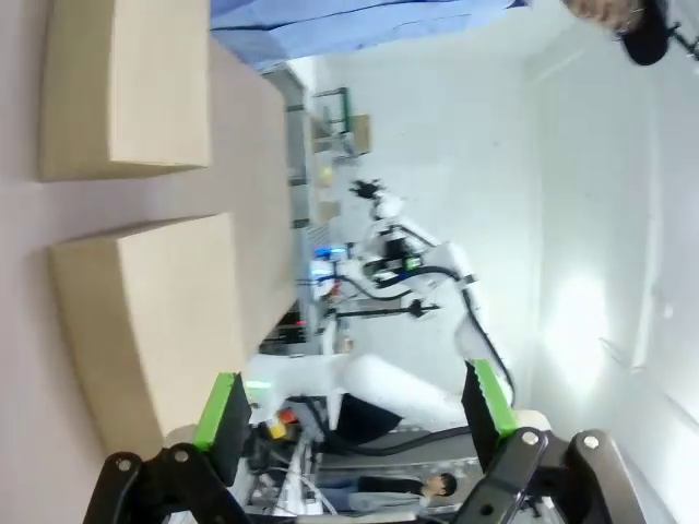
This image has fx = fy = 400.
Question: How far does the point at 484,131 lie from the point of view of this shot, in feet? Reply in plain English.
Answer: Approximately 11.4 ft.

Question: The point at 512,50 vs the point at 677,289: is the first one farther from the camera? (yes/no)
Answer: yes

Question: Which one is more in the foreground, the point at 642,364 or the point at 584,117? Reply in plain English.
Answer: It looks like the point at 642,364 is nearer.

